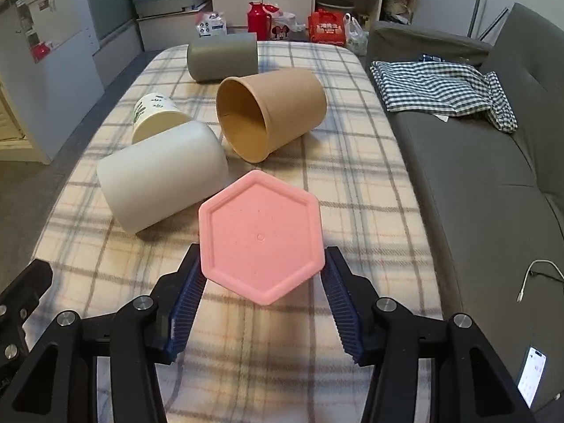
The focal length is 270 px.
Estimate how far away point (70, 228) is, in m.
0.228
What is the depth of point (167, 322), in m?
0.070
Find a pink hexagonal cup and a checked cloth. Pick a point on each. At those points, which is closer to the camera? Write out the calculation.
Pink hexagonal cup: pixel (261, 242), depth ≈ 10.2 cm
Checked cloth: pixel (263, 381), depth ≈ 15.2 cm
Compare the depths: 10.2 < 15.2
Closer to the camera: pink hexagonal cup
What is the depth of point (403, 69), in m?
0.805
